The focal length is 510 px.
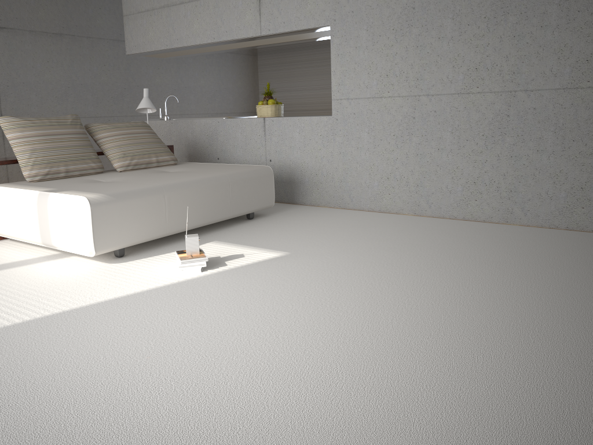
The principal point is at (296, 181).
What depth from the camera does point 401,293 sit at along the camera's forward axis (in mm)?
2982

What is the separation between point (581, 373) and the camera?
6.68 ft

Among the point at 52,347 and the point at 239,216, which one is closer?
the point at 52,347

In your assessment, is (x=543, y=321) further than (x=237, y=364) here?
Yes

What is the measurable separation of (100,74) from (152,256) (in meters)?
5.10

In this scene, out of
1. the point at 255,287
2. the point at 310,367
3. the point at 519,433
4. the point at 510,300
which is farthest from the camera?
the point at 255,287

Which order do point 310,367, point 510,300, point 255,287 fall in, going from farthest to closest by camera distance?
1. point 255,287
2. point 510,300
3. point 310,367

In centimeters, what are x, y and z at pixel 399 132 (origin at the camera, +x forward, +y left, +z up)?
(512, -103, 49)

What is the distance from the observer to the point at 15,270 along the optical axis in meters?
3.69

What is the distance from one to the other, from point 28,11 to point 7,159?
129 inches

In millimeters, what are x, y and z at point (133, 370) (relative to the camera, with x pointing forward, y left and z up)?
(2177, 693, -803)

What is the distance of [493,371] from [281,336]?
0.95 meters

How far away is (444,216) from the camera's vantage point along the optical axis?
16.3 feet

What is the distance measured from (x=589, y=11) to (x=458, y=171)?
5.49ft

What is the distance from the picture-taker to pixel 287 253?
3.91 meters

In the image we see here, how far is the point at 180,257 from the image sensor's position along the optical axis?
3537 mm

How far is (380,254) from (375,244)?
0.99 ft

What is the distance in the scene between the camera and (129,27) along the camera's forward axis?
23.9ft

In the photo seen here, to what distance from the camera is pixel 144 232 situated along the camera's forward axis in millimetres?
4007

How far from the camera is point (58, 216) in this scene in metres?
3.82

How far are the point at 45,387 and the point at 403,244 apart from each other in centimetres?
275

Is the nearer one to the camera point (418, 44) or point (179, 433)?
point (179, 433)

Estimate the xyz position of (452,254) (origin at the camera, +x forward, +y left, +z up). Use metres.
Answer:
(3.75, -1.14, -0.53)
